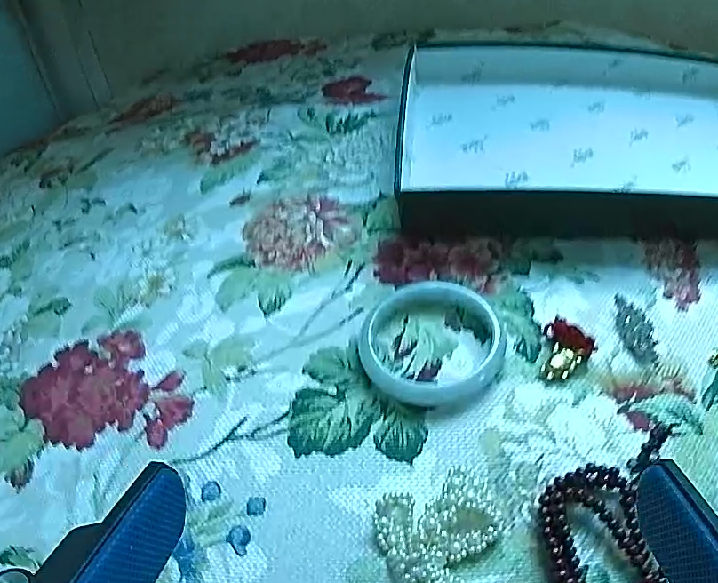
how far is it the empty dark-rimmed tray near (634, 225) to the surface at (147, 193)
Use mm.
About 336 millimetres.
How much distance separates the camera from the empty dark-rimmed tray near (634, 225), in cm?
About 28 centimetres from the camera.
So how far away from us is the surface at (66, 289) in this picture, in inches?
I'd say 13 inches.
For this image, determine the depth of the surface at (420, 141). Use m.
It's 0.38 metres away.
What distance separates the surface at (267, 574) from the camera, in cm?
That's 20 centimetres.
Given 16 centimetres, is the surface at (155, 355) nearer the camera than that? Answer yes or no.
No
